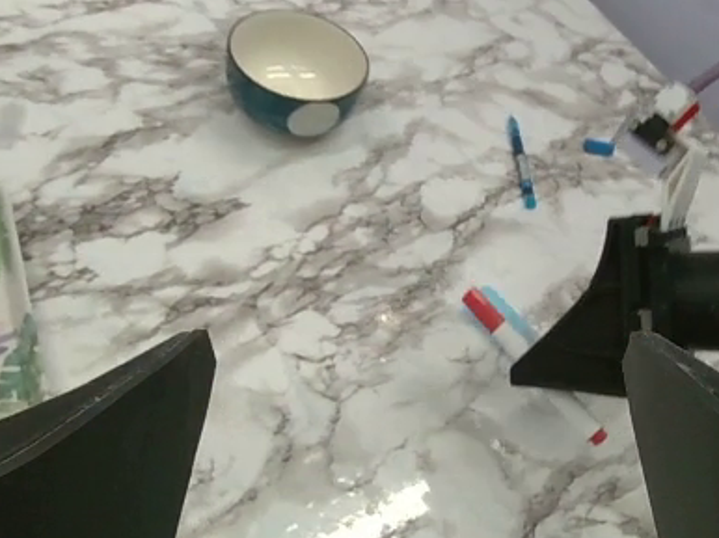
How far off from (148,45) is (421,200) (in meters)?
0.271

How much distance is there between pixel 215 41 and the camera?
67.3cm

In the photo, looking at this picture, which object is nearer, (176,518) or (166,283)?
(176,518)

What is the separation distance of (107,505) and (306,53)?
567 mm

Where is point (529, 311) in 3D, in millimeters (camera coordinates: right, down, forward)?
(136, 34, 569)

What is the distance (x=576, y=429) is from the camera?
0.512m

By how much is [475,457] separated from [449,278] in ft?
0.483

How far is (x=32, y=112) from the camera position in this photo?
0.574 meters

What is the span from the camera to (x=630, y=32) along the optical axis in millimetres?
926

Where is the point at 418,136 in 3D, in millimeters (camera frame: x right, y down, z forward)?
(54, -120, 662)

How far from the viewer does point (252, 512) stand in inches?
16.95

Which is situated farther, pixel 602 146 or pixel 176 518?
pixel 602 146

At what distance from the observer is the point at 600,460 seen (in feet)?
1.646

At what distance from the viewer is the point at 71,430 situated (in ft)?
0.332

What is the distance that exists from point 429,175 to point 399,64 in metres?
0.151

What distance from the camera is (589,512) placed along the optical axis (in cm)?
47.6

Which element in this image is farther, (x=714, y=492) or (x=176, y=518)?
(x=176, y=518)
